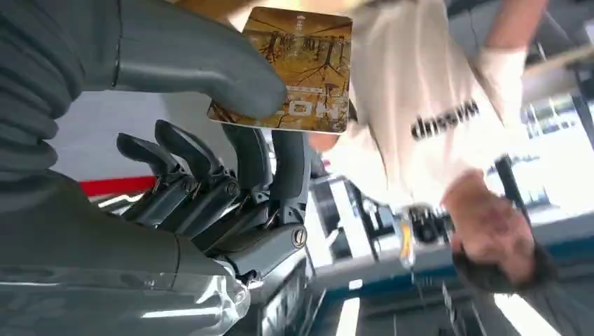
the spot at pixel (415, 170) z distance from camera = 68 centimetres.
est. distance the spot at pixel (471, 156) to the spot at pixel (445, 155) = 6 centimetres.
the spot at pixel (415, 170) to the spot at pixel (478, 123) straight line = 16 centimetres.
